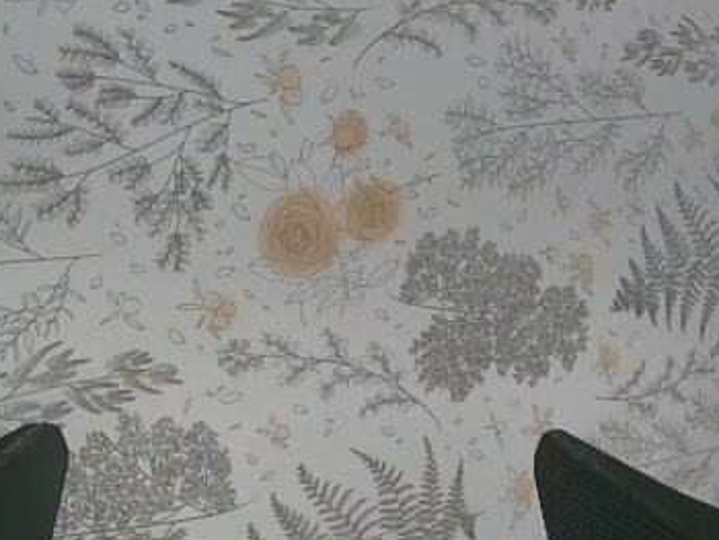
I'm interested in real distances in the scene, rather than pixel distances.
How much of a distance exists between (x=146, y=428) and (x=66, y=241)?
0.088 meters

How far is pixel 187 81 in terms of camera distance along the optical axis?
35.0 cm

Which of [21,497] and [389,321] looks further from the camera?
[389,321]

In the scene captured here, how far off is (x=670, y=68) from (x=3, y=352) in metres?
0.399

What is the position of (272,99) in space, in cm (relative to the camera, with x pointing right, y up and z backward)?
(-4.0, 7.6, -36.9)

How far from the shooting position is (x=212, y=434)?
0.360 meters

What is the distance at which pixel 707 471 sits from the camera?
528 mm

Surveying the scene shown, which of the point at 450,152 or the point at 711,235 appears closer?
the point at 450,152

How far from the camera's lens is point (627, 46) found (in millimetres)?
475

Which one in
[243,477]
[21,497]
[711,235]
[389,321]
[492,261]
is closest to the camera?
[21,497]

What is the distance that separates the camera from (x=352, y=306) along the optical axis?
0.393 metres

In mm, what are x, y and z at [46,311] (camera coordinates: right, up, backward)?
(-129, -17, -322)

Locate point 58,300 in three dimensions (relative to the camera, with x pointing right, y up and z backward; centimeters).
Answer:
(-12.4, -1.3, -32.5)

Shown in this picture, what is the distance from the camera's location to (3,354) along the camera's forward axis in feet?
1.030

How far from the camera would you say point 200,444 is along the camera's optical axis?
14.03 inches

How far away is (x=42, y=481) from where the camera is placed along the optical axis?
0.134m

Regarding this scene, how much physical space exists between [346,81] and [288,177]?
54mm

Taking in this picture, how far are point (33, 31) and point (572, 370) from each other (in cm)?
32.7

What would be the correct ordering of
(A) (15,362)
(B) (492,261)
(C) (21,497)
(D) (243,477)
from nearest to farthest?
(C) (21,497) < (A) (15,362) < (D) (243,477) < (B) (492,261)

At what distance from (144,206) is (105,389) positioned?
8.0cm

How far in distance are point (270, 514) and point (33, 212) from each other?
0.175 meters

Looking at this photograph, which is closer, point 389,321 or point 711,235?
point 389,321

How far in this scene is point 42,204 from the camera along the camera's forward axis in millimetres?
321
